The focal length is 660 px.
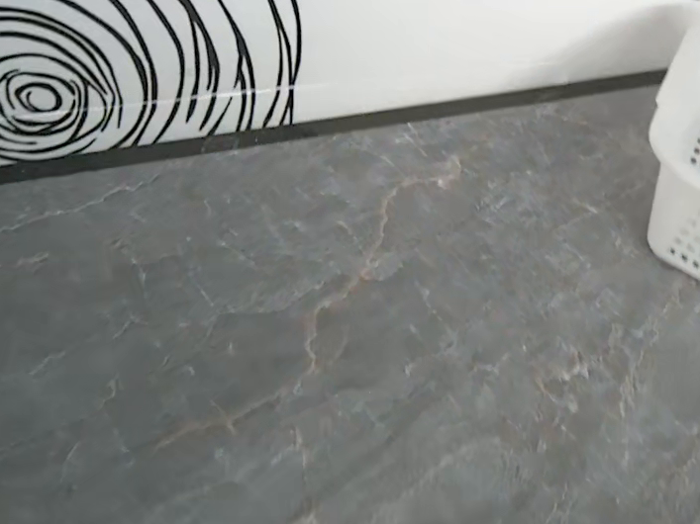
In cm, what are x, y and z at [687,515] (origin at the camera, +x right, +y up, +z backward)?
(19.0, -14.0, -35.2)

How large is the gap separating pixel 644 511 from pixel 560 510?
0.050m

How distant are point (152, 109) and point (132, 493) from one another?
240mm

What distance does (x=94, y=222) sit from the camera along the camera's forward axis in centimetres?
44.3

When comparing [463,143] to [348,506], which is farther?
[463,143]

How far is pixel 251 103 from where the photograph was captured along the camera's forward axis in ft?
1.698

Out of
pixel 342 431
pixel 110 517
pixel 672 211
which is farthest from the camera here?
pixel 672 211

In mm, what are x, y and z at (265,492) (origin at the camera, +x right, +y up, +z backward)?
(-34, -102, -357)

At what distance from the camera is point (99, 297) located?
41.4cm

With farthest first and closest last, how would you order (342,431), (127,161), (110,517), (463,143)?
(463,143) → (127,161) → (342,431) → (110,517)

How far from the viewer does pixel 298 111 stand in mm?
532

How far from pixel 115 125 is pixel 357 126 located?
15.0cm

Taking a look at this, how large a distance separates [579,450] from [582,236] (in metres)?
0.157

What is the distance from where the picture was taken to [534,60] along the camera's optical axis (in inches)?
22.73

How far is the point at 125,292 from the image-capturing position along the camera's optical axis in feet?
1.371

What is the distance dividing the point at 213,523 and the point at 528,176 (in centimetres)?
29.5

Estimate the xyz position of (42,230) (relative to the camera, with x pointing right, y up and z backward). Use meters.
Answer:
(-0.154, 0.018, -0.437)

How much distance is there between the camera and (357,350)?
1.324 feet

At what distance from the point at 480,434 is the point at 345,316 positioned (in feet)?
0.335

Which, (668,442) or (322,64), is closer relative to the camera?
(668,442)

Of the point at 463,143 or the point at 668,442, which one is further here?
the point at 463,143

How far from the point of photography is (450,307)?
1.390 feet

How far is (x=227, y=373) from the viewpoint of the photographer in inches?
15.47
